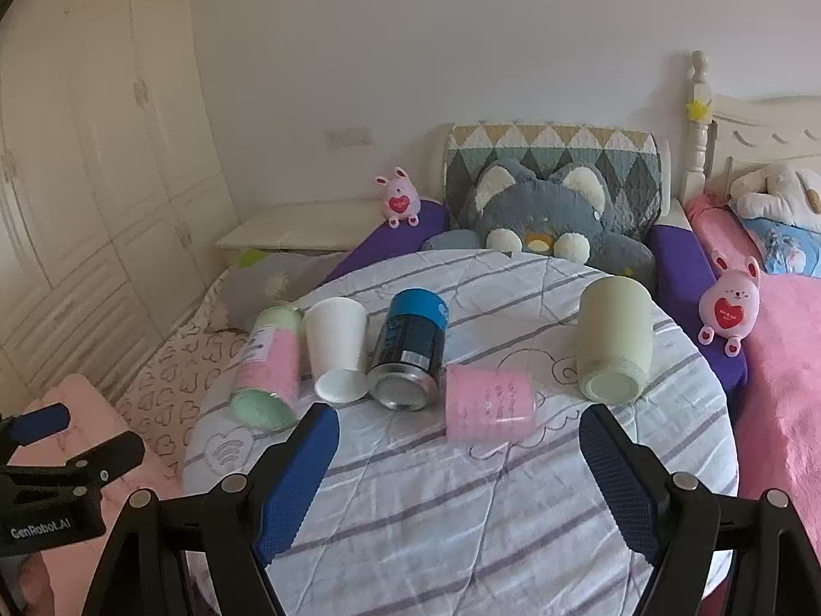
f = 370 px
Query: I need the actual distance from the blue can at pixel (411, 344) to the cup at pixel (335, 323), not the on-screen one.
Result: approx. 8.4 cm
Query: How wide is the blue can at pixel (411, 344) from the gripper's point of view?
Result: approx. 5.9 cm
